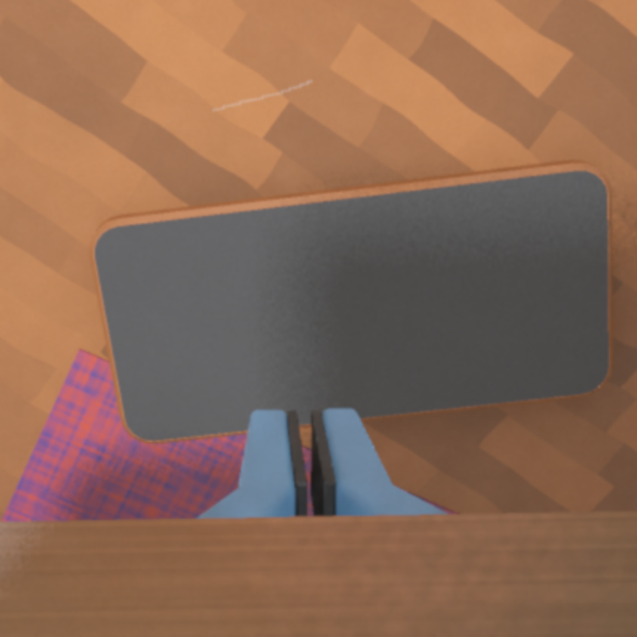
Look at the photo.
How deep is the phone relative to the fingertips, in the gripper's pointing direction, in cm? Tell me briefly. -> Something like 15.0 centimetres.
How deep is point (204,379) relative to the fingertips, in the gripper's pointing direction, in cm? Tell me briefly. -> Something like 15.2 centimetres.
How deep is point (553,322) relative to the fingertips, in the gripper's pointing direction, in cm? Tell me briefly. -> Something like 14.9 centimetres.
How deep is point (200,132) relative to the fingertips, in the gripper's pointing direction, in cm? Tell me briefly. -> Something like 15.7 centimetres.
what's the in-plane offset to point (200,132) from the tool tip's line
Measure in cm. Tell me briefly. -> 2.2 centimetres to the left and 3.0 centimetres up to line up with point (200,132).
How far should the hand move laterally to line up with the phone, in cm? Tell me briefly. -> It comes to 2.8 centimetres to the right.
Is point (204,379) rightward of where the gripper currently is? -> no
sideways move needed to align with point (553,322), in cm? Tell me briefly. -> Estimate: 8.9 centimetres to the right.
